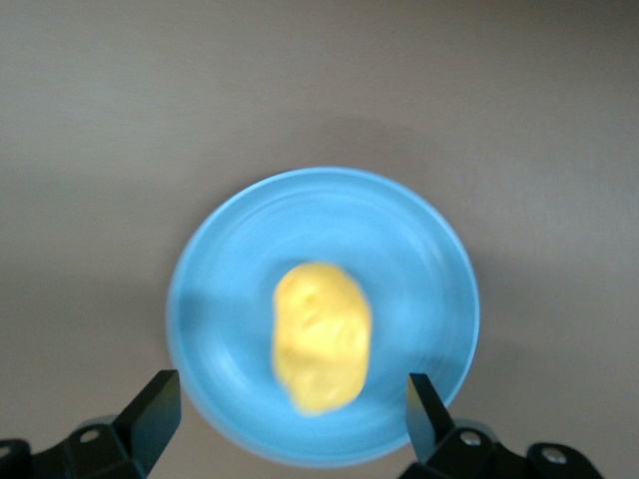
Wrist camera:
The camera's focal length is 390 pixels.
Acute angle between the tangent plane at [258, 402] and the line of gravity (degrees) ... 80
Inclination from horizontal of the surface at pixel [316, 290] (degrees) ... 34
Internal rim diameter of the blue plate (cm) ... 18.9
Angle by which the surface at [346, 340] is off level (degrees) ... 19
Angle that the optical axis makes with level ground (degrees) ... 85
